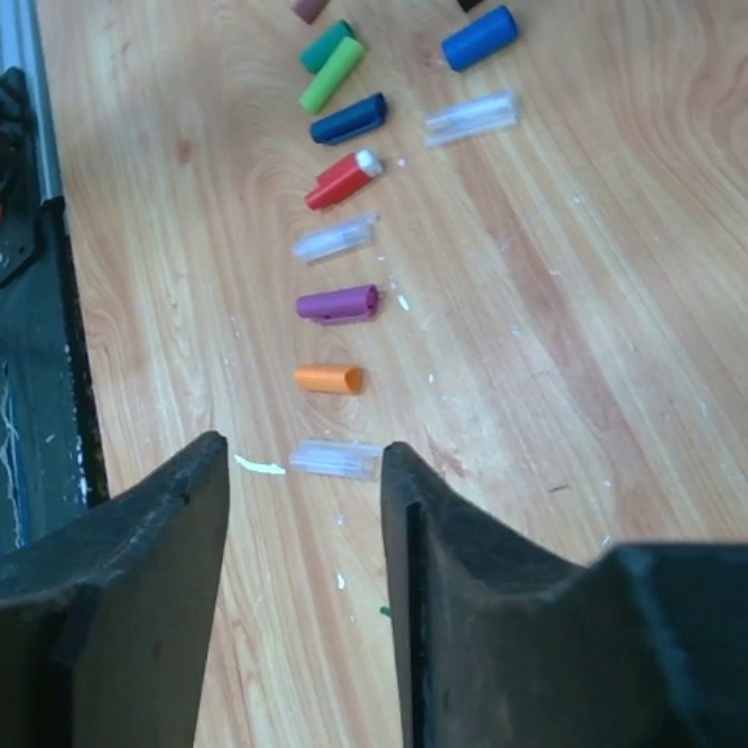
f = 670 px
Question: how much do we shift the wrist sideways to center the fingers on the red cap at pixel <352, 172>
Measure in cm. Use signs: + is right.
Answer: +1.6

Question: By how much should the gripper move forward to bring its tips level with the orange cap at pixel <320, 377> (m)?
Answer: 0.113

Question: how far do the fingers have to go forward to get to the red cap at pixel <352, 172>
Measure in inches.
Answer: 7.6

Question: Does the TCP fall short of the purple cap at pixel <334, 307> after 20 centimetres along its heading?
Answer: no

